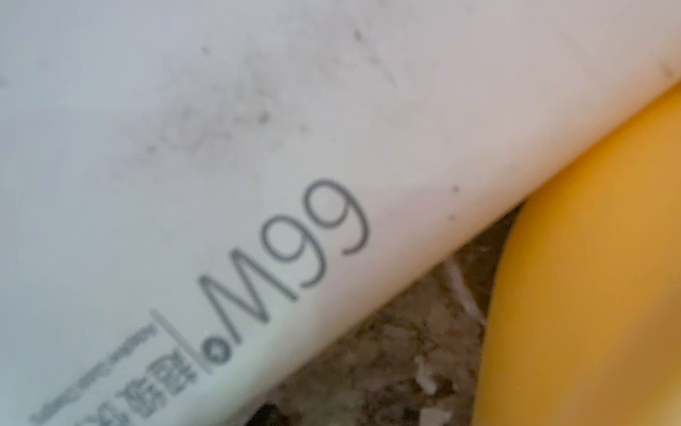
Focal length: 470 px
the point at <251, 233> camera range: 6.4 centimetres
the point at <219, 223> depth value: 6.4 centimetres
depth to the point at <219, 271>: 6.6 centimetres
